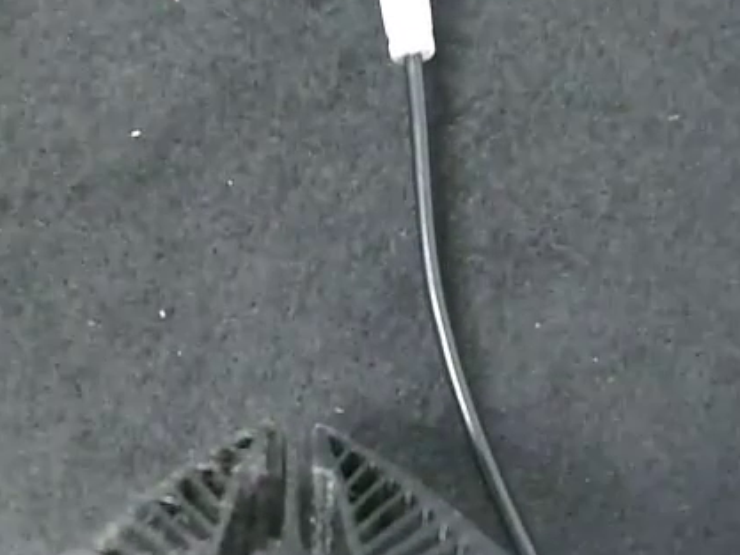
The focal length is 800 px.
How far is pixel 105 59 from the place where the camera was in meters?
0.14

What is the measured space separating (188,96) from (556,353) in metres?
0.08

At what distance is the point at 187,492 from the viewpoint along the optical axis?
10.7cm

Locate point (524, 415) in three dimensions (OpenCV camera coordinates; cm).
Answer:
(2.5, 2.3, 13.2)

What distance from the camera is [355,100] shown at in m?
0.14

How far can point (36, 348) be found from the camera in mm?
134

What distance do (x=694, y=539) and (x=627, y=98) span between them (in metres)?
0.07

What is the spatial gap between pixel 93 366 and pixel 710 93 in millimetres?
113

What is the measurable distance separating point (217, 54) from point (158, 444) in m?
0.07

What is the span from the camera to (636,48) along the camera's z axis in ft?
0.46

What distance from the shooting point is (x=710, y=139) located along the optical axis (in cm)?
13.8

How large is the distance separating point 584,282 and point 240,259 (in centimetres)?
5.8

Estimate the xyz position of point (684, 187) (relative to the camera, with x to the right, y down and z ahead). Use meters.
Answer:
(0.052, -0.015, 0.137)

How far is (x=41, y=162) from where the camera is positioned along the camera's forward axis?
138mm

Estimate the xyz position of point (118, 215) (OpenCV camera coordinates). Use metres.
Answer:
(-0.043, -0.011, 0.137)

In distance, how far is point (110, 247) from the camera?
13.6 cm

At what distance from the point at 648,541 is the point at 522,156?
0.07 m

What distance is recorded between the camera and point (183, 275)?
0.14 metres
